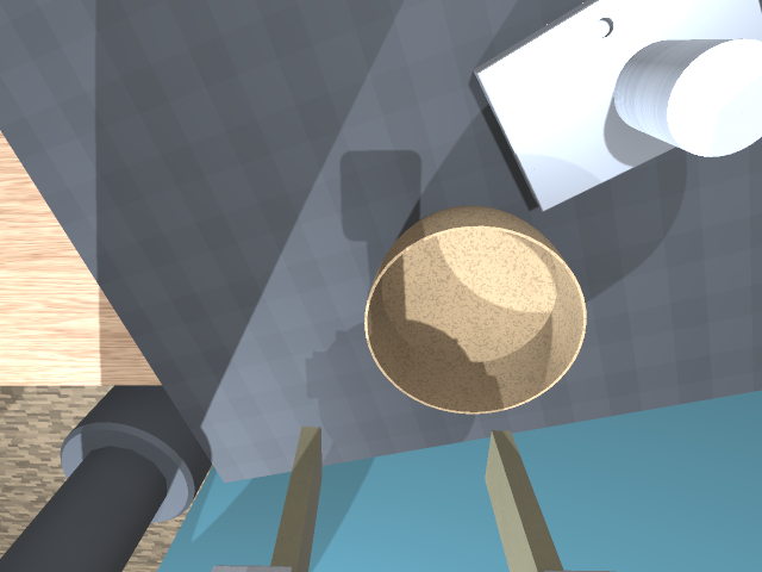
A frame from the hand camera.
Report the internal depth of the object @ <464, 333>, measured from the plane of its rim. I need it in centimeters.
3.6 centimeters
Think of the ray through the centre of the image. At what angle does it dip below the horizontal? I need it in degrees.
63 degrees
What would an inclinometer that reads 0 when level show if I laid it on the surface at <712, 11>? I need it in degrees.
0 degrees
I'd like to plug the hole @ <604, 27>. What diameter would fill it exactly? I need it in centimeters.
0.7 centimeters
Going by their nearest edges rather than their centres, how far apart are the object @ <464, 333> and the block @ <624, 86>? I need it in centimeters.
0.8 centimeters
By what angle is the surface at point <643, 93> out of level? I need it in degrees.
90 degrees
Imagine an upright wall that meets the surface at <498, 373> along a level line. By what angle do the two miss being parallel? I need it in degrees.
7 degrees
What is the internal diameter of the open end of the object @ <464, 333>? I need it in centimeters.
9.3 centimeters
